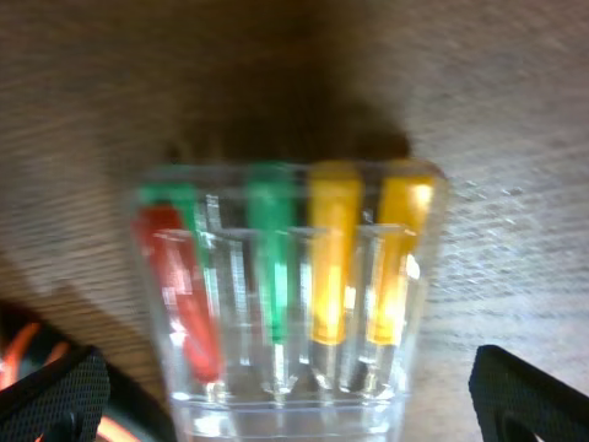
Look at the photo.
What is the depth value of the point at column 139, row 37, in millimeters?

87 millimeters.

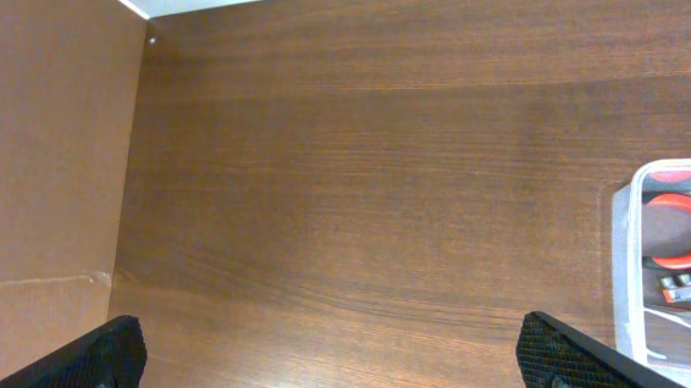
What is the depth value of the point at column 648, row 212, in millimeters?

382 millimeters.

